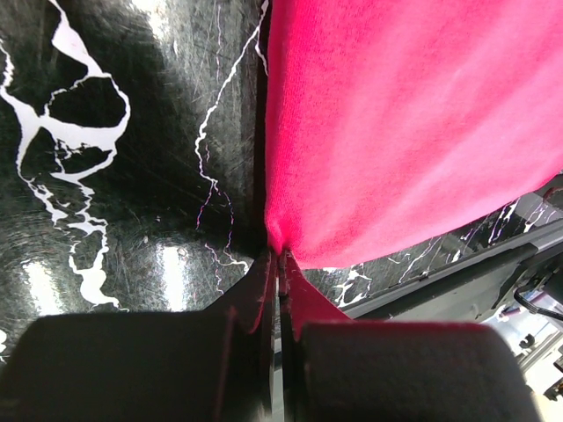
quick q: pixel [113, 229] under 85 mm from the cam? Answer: No.
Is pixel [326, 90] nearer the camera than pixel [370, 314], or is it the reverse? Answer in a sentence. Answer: Pixel [326, 90] is closer to the camera.
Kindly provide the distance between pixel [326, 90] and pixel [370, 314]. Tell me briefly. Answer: About 193 mm.
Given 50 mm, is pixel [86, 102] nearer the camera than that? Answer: No.
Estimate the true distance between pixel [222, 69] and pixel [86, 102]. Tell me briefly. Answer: Looks like 36 mm.
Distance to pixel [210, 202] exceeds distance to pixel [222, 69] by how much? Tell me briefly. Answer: by 25 mm
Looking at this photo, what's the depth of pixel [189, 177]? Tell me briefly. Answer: 110 mm or so.
